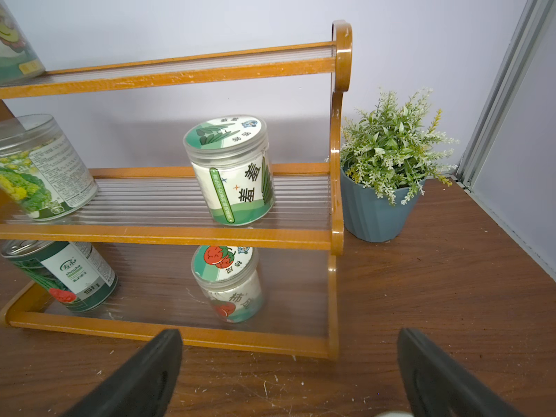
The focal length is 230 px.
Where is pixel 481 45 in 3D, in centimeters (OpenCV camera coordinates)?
(37.4, -28.1, 42.7)

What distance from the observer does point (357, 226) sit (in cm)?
40.6

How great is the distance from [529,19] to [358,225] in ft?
1.467

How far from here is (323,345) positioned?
288mm

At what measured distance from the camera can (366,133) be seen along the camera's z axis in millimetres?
343

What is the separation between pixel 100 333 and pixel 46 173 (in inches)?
8.22

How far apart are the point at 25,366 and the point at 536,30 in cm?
93.6

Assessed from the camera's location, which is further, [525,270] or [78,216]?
[525,270]

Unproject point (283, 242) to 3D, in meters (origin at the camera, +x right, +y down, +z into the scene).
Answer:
(0.006, 0.031, 0.229)

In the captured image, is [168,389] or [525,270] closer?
[168,389]

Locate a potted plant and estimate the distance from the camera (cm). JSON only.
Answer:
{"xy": [387, 144], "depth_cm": 32.6}

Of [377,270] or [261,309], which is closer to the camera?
[261,309]

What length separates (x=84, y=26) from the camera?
1.342 ft

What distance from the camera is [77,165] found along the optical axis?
0.311m

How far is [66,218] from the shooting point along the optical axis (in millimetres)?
304

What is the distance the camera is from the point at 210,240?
243 mm

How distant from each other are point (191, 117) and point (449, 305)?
55.0cm

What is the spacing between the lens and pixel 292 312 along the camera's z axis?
0.338 m
